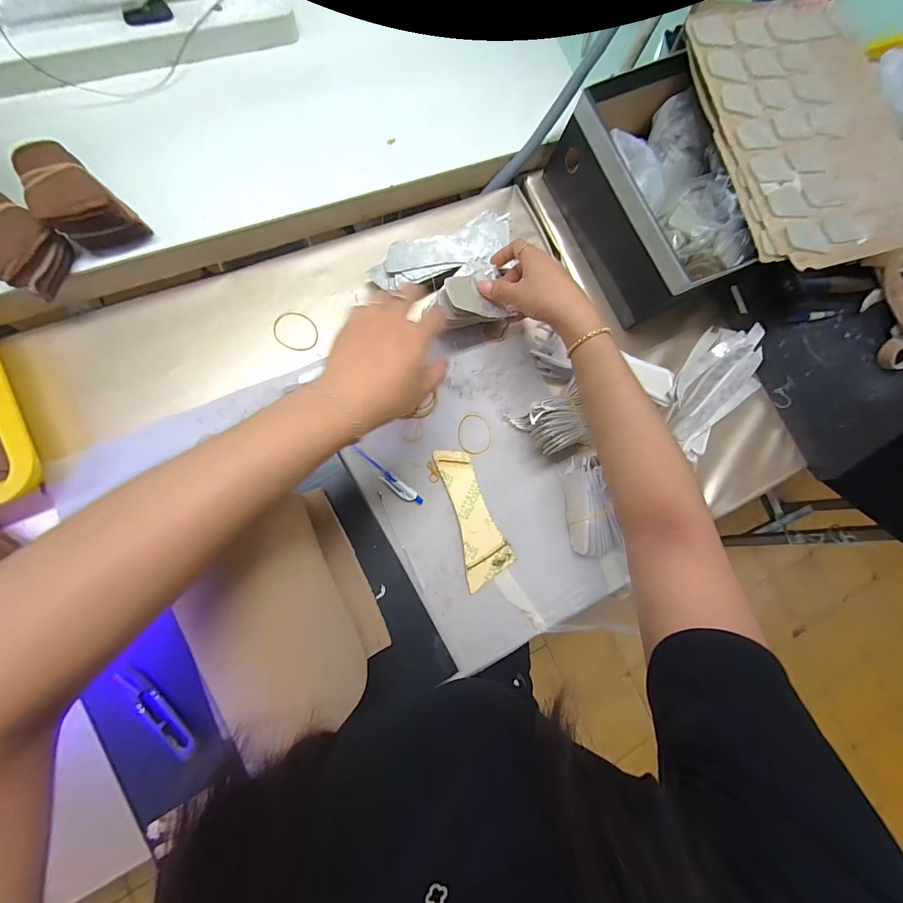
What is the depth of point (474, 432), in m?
0.46
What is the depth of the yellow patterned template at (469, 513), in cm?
43.9
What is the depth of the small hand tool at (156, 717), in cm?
34.9
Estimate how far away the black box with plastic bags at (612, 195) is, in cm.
47.3
